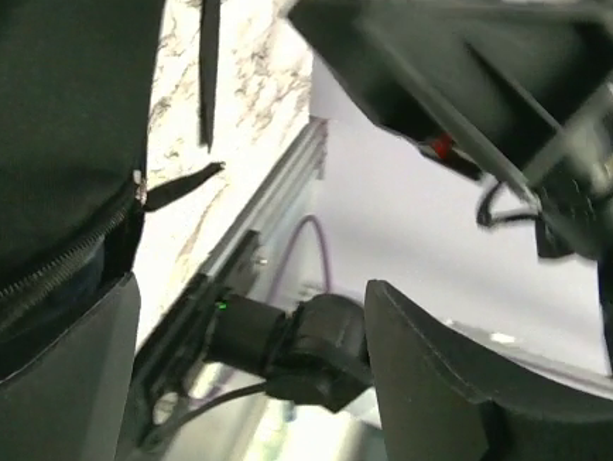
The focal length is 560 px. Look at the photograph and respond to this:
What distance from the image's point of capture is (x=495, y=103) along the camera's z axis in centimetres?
19.7

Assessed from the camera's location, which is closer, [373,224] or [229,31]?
[229,31]

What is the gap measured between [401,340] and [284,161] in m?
0.505

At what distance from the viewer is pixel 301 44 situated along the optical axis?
0.536 m

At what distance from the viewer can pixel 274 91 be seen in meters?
0.501

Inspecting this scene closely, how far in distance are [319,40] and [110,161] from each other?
11.0cm

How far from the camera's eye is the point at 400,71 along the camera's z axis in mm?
181

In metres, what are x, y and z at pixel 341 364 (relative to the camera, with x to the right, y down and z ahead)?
(0.026, 0.101, 0.422)

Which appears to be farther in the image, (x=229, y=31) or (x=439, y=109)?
(x=229, y=31)

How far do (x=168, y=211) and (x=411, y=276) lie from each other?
49.5 cm

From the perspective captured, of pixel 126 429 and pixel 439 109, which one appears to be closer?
pixel 439 109

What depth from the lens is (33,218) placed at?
0.174m

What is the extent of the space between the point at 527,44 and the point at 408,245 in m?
0.578

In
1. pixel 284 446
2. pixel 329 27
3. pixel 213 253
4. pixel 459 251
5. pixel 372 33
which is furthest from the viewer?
pixel 284 446

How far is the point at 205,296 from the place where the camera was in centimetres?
46.4

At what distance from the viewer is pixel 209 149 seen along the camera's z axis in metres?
0.396

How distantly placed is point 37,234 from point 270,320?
1.001 ft

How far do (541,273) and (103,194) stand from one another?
64.0 centimetres

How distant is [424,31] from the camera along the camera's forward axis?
0.180 meters

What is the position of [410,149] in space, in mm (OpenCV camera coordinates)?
(124, -97, 669)

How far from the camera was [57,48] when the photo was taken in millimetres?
171

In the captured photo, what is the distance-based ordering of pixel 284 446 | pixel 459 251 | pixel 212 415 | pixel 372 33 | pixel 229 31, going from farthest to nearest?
pixel 284 446 > pixel 459 251 > pixel 212 415 > pixel 229 31 > pixel 372 33

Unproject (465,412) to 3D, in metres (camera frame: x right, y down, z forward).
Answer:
(0.020, 0.023, 0.072)
